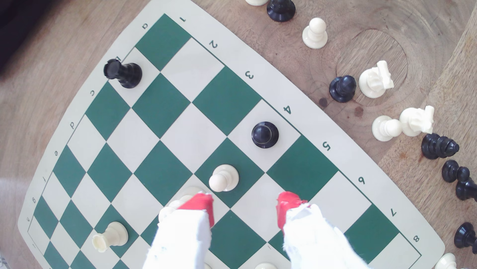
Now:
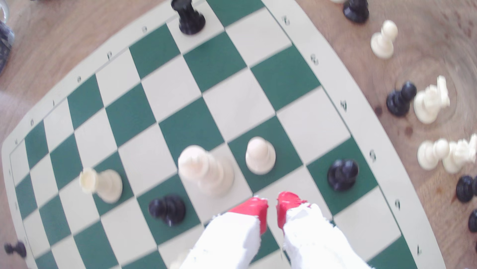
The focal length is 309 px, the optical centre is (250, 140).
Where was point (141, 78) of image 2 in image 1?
[106, 139]
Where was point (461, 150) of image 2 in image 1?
[417, 120]
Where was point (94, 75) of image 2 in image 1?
[66, 146]
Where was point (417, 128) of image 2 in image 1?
[367, 105]
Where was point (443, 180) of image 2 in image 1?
[405, 145]
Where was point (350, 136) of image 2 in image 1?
[301, 135]
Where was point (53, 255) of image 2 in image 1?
out of view
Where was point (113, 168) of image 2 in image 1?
[114, 220]
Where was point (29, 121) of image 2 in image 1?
[31, 200]
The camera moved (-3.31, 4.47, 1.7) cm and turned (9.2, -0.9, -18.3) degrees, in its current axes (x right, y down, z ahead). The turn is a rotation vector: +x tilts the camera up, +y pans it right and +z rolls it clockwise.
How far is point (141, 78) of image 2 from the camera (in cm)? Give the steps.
In image 1: (106, 139)
Lens distortion: too large to triangulate
Depth by eye ≈ 21.7 cm
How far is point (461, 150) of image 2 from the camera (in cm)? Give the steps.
In image 1: (417, 120)
Lens distortion: too large to triangulate
Depth by eye ≈ 16.2 cm
